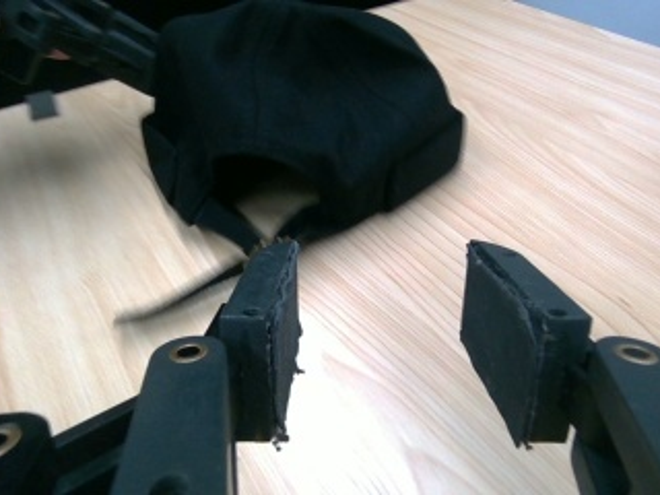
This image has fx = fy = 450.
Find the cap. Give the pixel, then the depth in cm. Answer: 306,114, 23 centimeters
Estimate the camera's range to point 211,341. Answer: 7 centimeters
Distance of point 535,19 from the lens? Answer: 49 centimeters
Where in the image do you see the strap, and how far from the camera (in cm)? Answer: 182,295, 23 centimeters
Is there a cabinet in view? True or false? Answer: false
